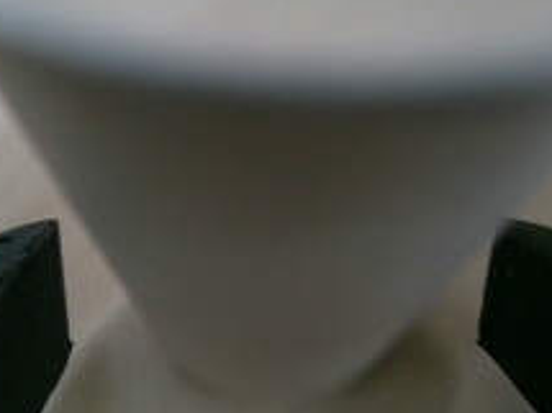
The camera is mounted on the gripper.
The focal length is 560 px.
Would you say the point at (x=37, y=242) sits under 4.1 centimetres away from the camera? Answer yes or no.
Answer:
No.
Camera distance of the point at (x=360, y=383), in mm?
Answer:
102 millimetres.
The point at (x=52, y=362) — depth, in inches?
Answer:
3.2 inches.
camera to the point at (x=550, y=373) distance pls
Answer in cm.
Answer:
7.7 centimetres.
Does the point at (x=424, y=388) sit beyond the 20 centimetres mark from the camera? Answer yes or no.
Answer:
No.
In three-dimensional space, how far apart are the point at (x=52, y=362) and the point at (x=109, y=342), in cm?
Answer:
2.6 centimetres.
